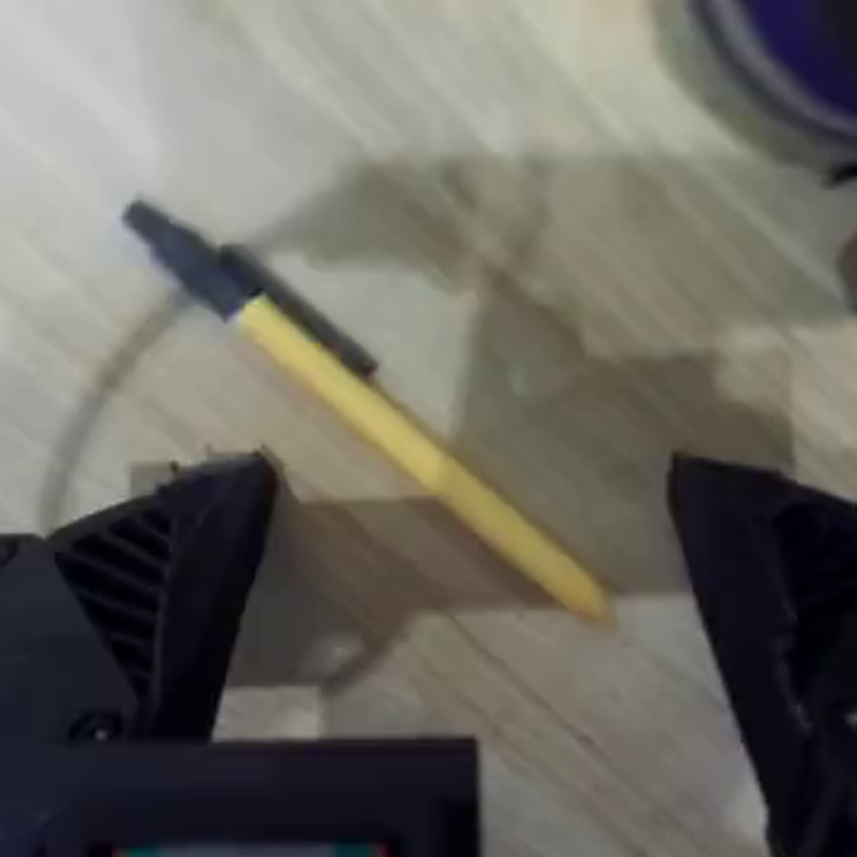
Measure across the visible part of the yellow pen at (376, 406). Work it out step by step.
True span ≈ 14.3 cm
Endpoints: (136, 203), (609, 603)
Span in pixels = √((609 - 136)² + (603 - 203)²) = 619 px
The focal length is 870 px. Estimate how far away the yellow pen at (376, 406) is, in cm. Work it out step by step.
Distance from the camera = focal length · true span / span in pixels = 870 · 14.3 / 619 = 20.1 cm
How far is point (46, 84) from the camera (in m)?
0.194
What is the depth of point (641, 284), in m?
0.204
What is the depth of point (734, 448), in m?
0.210
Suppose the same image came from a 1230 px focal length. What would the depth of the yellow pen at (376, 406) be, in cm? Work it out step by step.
Distance from the camera = focal length · true span / span in pixels = 1230 · 14.3 / 619 = 28.4 cm
